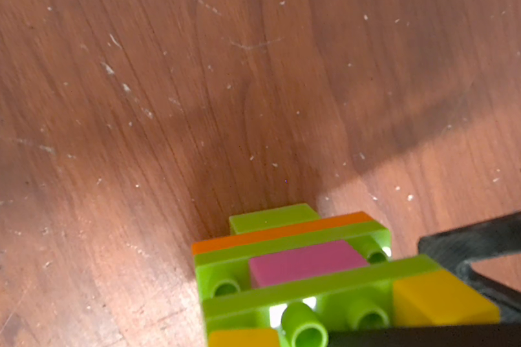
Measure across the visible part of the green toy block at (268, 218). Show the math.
Physical span ≈ 3.3 cm
Edges: (230, 225), (314, 210)
Apparent span = √((314 - 230)² + (225 - 210)²) = 85 px
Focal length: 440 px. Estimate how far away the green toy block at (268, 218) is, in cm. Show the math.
Depth = focal length · physical span / apparent span = 440 · 3.3 / 85 = 17.1 cm
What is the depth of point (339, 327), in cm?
11.2
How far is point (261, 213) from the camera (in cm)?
16.9
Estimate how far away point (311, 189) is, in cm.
17.9
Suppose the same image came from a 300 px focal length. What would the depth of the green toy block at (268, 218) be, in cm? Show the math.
Depth = focal length · physical span / apparent span = 300 · 3.3 / 85 = 11.6 cm
